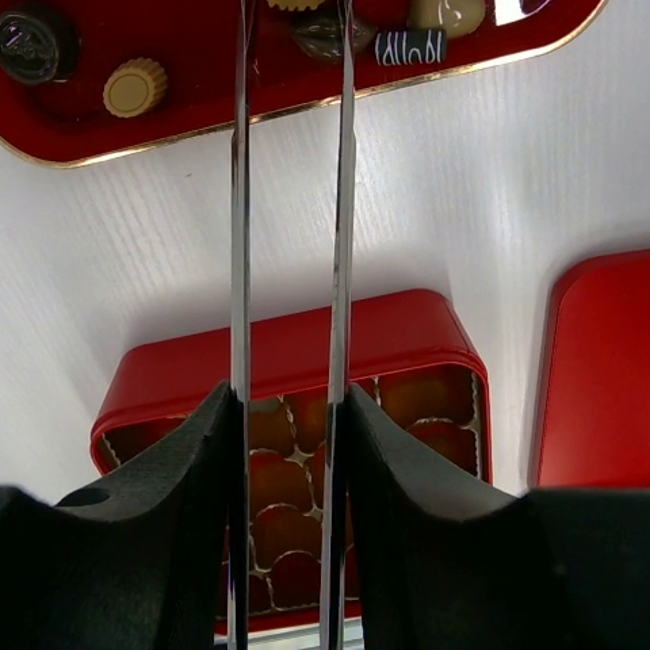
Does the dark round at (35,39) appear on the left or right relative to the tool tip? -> left
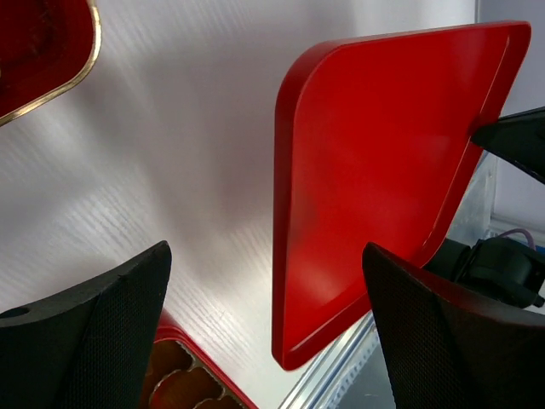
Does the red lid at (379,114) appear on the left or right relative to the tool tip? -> right
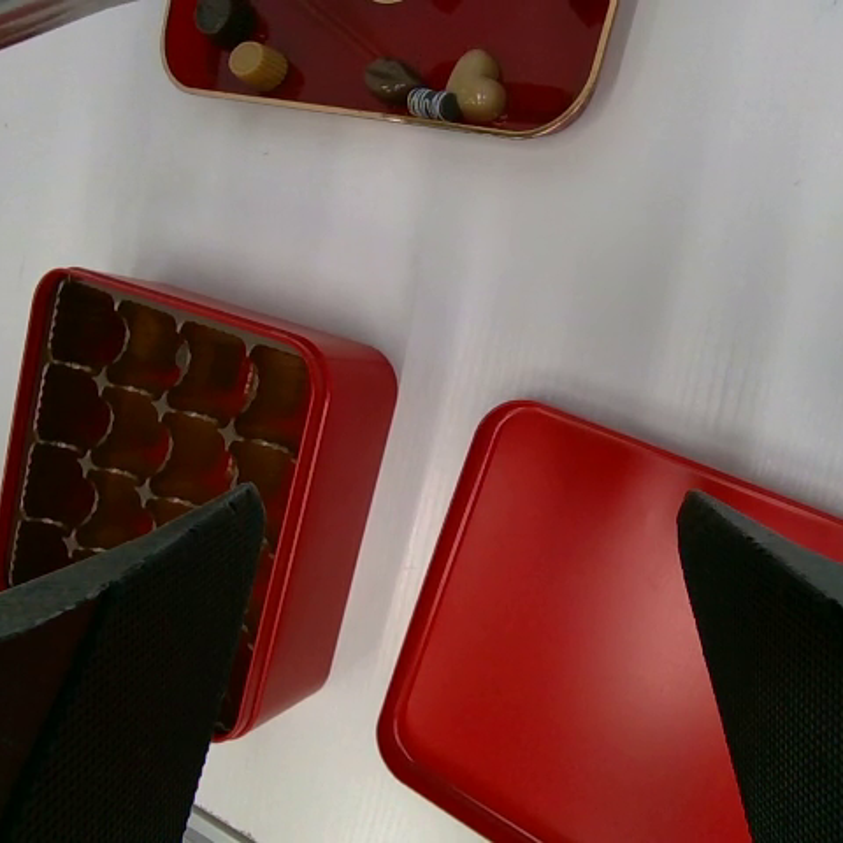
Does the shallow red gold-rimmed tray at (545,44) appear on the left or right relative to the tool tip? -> right
